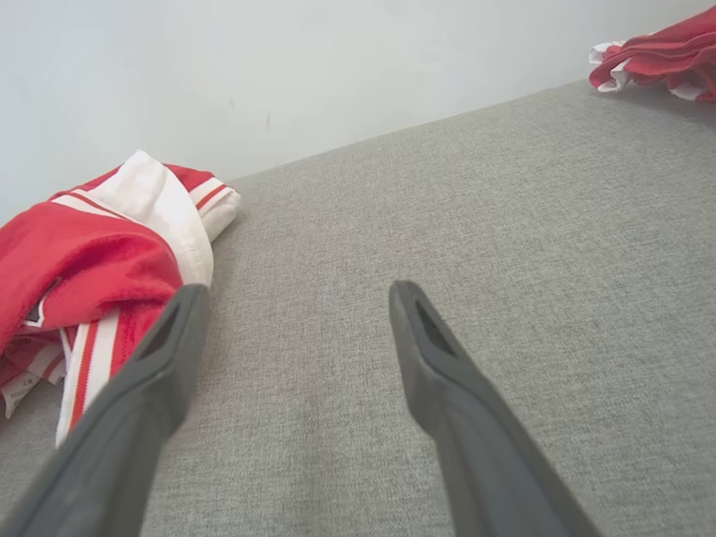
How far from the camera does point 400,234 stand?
0.254 metres

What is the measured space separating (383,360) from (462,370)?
0.106 metres

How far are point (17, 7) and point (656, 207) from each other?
0.627 m

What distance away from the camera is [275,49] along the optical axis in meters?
0.506

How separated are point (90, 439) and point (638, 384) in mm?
164

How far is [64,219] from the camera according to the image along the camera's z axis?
0.651 ft

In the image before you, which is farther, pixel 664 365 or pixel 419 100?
pixel 419 100

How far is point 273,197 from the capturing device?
0.341 metres

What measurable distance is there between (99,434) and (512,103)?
1.276 feet

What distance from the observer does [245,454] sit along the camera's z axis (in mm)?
170

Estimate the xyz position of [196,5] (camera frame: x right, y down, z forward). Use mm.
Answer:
(-172, -283, 478)

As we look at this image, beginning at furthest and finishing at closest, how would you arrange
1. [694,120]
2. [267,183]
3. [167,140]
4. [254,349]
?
[167,140] > [267,183] > [694,120] > [254,349]

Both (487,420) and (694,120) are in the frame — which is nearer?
(487,420)

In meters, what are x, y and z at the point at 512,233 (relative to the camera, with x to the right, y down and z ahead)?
(0.076, -0.017, 0.232)

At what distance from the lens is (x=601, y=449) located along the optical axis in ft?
0.474

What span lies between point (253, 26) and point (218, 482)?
48.0cm

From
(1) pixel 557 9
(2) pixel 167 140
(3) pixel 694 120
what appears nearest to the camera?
(3) pixel 694 120

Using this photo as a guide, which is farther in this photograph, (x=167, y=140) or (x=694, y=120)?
(x=167, y=140)

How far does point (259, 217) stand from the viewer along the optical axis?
0.318 metres

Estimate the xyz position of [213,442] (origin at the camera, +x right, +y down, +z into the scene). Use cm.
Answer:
(-5.8, 7.0, 17.7)

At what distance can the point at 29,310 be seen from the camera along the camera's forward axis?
17.6 centimetres

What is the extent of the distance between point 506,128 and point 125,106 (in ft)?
1.451

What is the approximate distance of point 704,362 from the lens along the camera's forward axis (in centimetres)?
15.8
